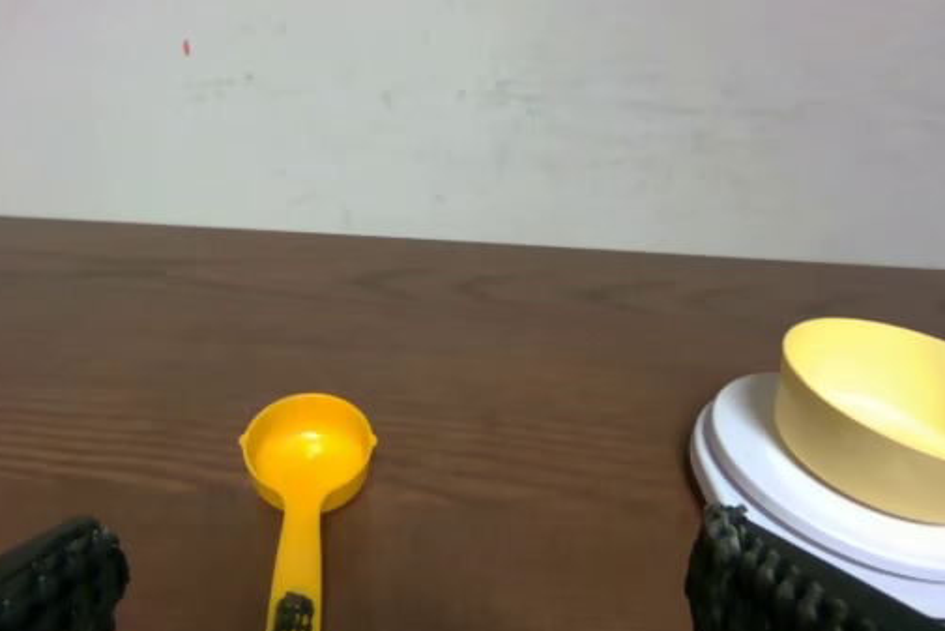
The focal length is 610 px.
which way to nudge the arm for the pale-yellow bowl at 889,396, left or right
right

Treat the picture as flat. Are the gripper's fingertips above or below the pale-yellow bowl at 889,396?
below

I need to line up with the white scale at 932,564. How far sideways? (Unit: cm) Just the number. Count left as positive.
-22.6

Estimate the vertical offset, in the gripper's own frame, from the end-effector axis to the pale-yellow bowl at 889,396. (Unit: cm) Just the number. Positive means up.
-10.1

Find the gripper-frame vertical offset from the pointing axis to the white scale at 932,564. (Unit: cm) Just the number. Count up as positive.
-13.0

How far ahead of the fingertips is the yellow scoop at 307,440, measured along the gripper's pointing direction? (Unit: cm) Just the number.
20.0

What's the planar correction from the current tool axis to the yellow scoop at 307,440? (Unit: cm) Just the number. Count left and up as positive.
[+5.5, -12.3]

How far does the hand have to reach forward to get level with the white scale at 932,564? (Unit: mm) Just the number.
120

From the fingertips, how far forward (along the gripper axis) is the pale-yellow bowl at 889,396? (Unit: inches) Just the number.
8.3

